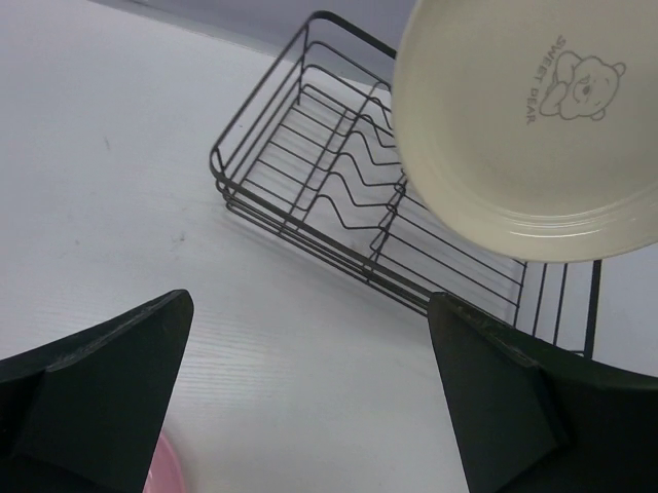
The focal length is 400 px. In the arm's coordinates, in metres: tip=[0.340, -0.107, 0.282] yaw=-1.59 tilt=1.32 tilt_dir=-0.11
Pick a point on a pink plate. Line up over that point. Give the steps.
Pink plate: at (166, 477)
Going straight down, the gripper lands at: (227, 378)
Error right in the image ≈ -0.042 m
Error up in the image ≈ -0.082 m
Image right, in the arm's axes = (cos(yaw), sin(yaw)) = (cos(-1.59), sin(-1.59)) = (-0.019, -1.000)
Image up, in the arm's axes = (-sin(yaw), cos(yaw)) = (1.000, -0.019)
Move = error right × image right + error up × image up = -0.042 × (-0.019, -1.000) + (-0.082) × (1.000, -0.019) = (-0.081, 0.044) m
New position = tip + move = (0.340, -0.107) + (-0.081, 0.044) = (0.259, -0.063) m
Distance to move = √((-0.081)² + 0.044²) = 0.092 m
Lined up before the move (within 0.02 m)? 0.092 ≥ 0.02, so no
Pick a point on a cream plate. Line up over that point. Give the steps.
Cream plate: at (526, 98)
Going straight down, the gripper lands at: (227, 378)
Error right in the image ≈ 0.113 m
Error up in the image ≈ 0.117 m
Image right, in the arm's axes = (cos(yaw), sin(yaw)) = (cos(-1.59), sin(-1.59)) = (-0.019, -1.000)
Image up, in the arm's axes = (-sin(yaw), cos(yaw)) = (1.000, -0.019)
Move = error right × image right + error up × image up = 0.113 × (-0.019, -1.000) + 0.117 × (1.000, -0.019) = (0.115, -0.115) m
New position = tip + move = (0.340, -0.107) + (0.115, -0.115) = (0.455, -0.222) m
Distance to move = √(0.115² + (-0.115)²) = 0.163 m
Lined up before the move (within 0.02 m)? 0.163 ≥ 0.02, so no
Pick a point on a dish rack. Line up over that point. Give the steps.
Dish rack: at (304, 159)
Going straight down, the gripper lands at: (227, 378)
Error right in the image ≈ 0.063 m
Error up in the image ≈ 0.248 m
Image right, in the arm's axes = (cos(yaw), sin(yaw)) = (cos(-1.59), sin(-1.59)) = (-0.019, -1.000)
Image up, in the arm's axes = (-sin(yaw), cos(yaw)) = (1.000, -0.019)
Move = error right × image right + error up × image up = 0.063 × (-0.019, -1.000) + 0.248 × (1.000, -0.019) = (0.247, -0.068) m
New position = tip + move = (0.340, -0.107) + (0.247, -0.068) = (0.587, -0.175) m
Distance to move = √(0.247² + (-0.068)²) = 0.256 m
Lined up before the move (within 0.02 m)? 0.256 ≥ 0.02, so no
